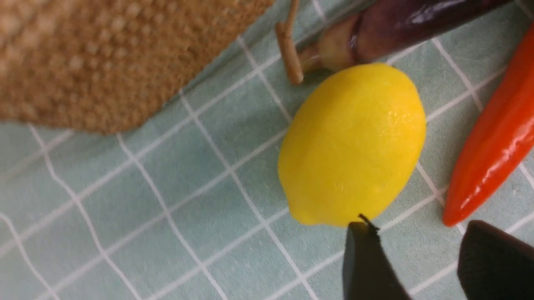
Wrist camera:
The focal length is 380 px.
Query: Could you check which is nearer to the camera, the yellow lemon @ (352, 145) or the carrot @ (496, 137)? Reply in plain English.
Result: Between the carrot @ (496, 137) and the yellow lemon @ (352, 145), the nearer to the camera turns out to be the yellow lemon.
Query: Edge to edge, how wide is the yellow lemon @ (352, 145)? Reply in plain English.
Result: A grasp on the yellow lemon @ (352, 145) requires a jaw opening of about 6.0 cm.
Query: Please tell me how long the yellow lemon @ (352, 145) is. Reply in plain English.
Result: The longest visible dimension of the yellow lemon @ (352, 145) is 8.3 cm.
